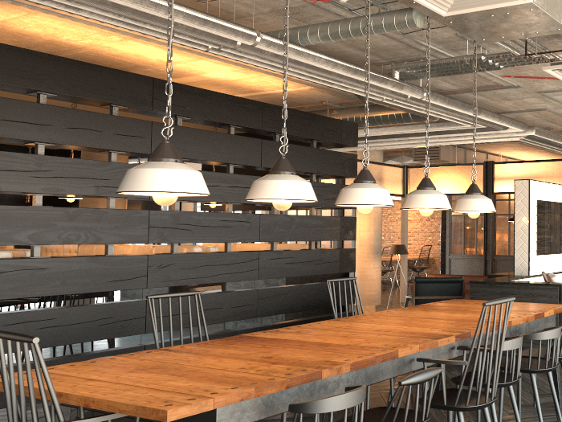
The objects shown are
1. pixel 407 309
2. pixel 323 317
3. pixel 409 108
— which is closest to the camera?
pixel 407 309

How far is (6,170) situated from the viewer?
580 centimetres

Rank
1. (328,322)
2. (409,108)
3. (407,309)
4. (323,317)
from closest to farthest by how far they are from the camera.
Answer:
(328,322) → (407,309) → (409,108) → (323,317)

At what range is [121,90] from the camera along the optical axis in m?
6.38

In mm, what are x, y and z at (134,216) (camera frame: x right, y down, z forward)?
(-1153, 45, 6457)

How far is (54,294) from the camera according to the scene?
19.7 feet

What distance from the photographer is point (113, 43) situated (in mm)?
6958

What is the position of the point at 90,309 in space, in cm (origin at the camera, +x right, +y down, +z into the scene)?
(-141, 78, 620)

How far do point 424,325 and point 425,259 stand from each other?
14062 millimetres

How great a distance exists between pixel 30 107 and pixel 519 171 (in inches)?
325

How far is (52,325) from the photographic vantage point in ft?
19.7

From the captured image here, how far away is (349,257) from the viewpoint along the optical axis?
8356 mm

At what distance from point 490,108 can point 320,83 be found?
3484 mm

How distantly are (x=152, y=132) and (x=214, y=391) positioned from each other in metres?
4.11

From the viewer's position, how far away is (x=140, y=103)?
21.3ft

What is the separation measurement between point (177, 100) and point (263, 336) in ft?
10.5

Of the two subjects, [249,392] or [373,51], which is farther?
[373,51]

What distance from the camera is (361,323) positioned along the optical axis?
4.57 m

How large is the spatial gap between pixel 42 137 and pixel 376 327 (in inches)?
121

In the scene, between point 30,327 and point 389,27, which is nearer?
point 389,27

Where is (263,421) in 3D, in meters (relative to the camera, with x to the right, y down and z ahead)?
(-0.10, 1.55, 5.32)

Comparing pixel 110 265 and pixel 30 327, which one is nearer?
pixel 30 327

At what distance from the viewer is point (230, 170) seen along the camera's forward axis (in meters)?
7.31
